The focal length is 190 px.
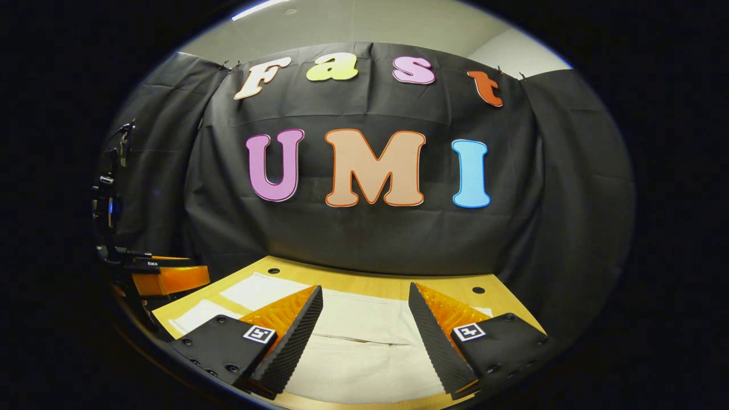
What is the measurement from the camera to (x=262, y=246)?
72.5cm

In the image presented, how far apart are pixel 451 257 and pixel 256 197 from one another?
0.833m

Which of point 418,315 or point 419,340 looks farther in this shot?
point 419,340

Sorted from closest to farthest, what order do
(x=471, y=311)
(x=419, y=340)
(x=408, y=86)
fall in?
(x=471, y=311)
(x=419, y=340)
(x=408, y=86)

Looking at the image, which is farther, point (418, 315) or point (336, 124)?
point (336, 124)

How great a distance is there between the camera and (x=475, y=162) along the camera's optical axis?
1.885 ft

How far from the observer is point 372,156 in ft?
1.942

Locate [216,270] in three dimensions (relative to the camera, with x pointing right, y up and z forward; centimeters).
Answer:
(-69.0, -32.1, 58.9)

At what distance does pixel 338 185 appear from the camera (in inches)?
24.37

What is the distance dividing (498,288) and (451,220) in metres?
0.373

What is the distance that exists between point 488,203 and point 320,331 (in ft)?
2.431

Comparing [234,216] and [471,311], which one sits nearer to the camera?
[471,311]

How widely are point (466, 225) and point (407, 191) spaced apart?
281 mm

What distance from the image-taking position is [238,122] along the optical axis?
1.965 feet

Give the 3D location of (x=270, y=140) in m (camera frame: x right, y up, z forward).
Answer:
(-0.374, 0.312, 0.604)

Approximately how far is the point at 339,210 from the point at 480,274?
679 millimetres

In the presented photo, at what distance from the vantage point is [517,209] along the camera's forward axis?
573mm

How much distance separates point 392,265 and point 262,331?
0.653m

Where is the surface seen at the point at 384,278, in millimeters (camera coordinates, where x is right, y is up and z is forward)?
(72, -297, 645)

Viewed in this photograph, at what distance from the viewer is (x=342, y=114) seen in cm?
58.0

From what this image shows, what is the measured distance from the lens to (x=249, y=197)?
2.128ft

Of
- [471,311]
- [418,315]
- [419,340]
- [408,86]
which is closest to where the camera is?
[471,311]

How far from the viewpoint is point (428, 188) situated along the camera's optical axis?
1.991ft
